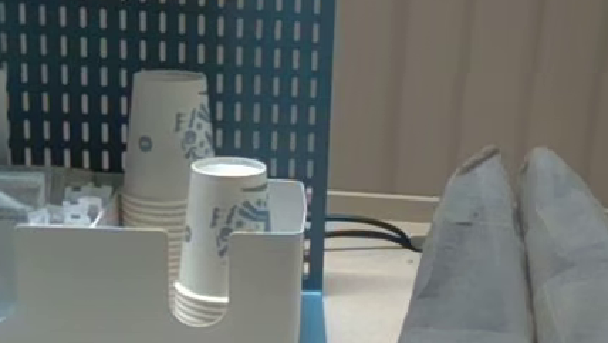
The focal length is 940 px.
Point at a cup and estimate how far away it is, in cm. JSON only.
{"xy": [171, 115], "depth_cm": 67.4}
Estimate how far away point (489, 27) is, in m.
0.996
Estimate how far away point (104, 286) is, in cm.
62.9
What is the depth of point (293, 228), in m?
0.678
